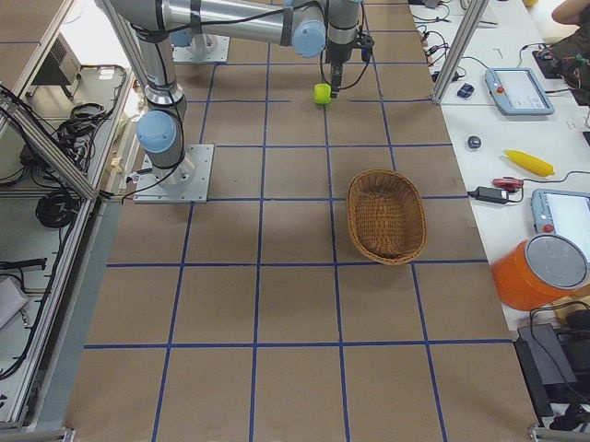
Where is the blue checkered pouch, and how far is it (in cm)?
(466, 90), 152.7 cm
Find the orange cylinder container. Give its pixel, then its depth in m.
(540, 270), 0.912 m
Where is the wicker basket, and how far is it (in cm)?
(387, 225), 111.1 cm
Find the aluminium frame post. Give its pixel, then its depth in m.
(473, 18), 1.098 m
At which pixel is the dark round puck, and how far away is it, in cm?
(473, 142), 138.7 cm
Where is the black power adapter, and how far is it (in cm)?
(488, 193), 125.7 cm
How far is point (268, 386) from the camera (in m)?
0.894
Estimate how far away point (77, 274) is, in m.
1.898
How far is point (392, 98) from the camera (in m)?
1.430
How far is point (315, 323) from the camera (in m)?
0.974
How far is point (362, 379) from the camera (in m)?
0.900
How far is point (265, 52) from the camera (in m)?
1.581
